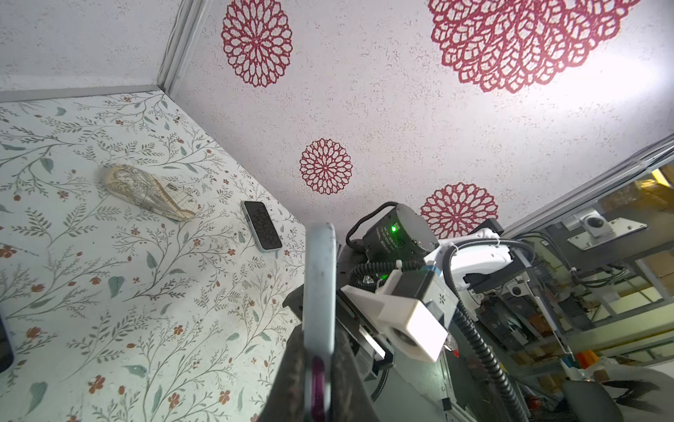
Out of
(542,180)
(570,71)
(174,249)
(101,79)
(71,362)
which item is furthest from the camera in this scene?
(542,180)

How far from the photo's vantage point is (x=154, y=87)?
2.270ft

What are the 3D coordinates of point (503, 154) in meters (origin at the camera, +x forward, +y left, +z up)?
(0.613, -0.475, 0.132)

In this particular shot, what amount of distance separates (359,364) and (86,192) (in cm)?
50.2

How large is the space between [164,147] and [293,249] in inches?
15.55

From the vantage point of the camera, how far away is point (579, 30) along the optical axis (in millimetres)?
483

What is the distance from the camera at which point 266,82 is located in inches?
26.63

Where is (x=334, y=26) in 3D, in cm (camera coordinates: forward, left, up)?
(57.9, -3.3, 41.9)

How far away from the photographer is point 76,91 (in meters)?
0.508

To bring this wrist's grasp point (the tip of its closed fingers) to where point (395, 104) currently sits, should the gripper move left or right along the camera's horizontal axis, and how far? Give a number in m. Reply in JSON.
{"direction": "right", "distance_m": 0.197}

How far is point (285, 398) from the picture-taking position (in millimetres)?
61

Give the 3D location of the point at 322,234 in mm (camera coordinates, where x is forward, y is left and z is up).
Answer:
(75, 0, -7)

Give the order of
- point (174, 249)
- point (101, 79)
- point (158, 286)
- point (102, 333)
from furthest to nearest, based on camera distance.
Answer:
point (101, 79) > point (174, 249) > point (158, 286) > point (102, 333)

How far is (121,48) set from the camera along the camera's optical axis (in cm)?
56.6

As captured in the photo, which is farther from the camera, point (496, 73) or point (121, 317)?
point (496, 73)

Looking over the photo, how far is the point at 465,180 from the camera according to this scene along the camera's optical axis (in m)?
0.662

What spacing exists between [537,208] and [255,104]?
33.46 inches

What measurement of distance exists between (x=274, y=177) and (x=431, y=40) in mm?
557

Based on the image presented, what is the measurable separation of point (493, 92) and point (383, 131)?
26.1 centimetres

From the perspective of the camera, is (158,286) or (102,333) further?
(158,286)

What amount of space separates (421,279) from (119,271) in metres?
0.437

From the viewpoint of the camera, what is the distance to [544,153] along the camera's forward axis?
1.939ft

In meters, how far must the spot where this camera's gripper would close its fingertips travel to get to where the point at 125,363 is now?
0.370

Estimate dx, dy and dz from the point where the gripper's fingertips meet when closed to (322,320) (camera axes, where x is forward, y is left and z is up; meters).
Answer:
(-0.022, 0.000, 0.018)

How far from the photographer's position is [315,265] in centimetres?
7.4

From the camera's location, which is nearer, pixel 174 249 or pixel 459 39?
pixel 174 249

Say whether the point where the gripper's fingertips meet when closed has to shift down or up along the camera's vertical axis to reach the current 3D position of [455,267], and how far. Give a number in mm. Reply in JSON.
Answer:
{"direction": "down", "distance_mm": 31}
